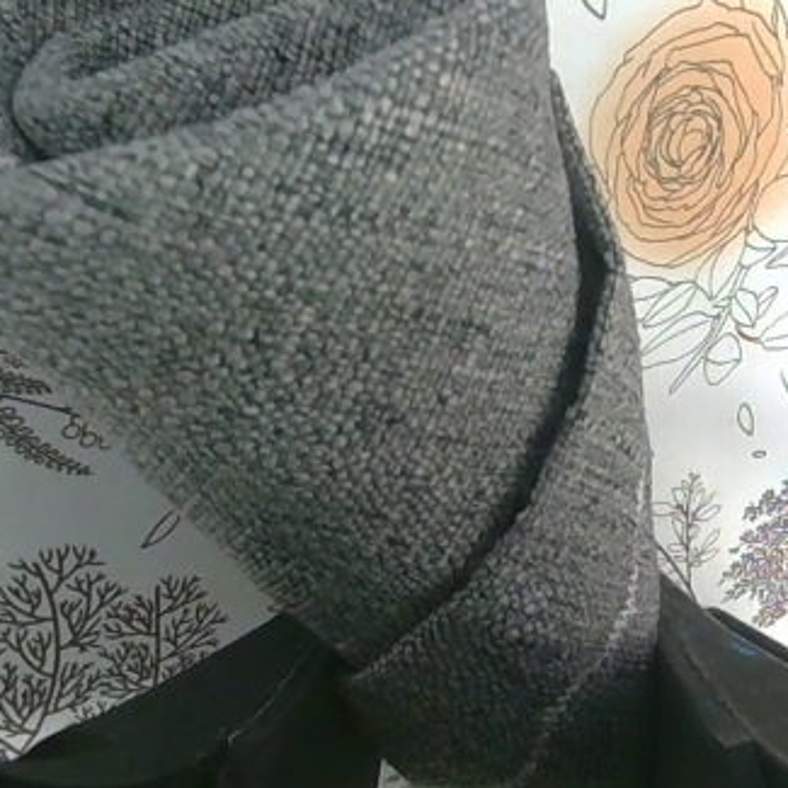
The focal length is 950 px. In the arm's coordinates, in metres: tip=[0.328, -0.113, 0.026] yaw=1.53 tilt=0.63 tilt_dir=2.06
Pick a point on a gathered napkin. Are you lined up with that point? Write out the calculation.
Gathered napkin: pixel (260, 180)
Spot straight below the gripper: (463, 533)
Gap right in the picture ≈ -0.037 m
Gap up in the picture ≈ 0.074 m
Picture right, in the arm's axes = (cos(yaw), sin(yaw)) = (cos(1.53), sin(1.53)) = (0.041, 0.999)
Picture up, in the arm's axes = (-sin(yaw), cos(yaw)) = (-0.999, 0.041)
Move = gap right × picture right + gap up × picture up = -0.037 × (0.041, 0.999) + 0.074 × (-0.999, 0.041) = (-0.075, -0.034) m
New position = tip + move = (0.328, -0.113) + (-0.075, -0.034) = (0.253, -0.147) m
Distance to move = √((-0.075)² + (-0.034)²) = 0.082 m
Lined up (within 0.02 m)? 0.082 ≥ 0.02, so no
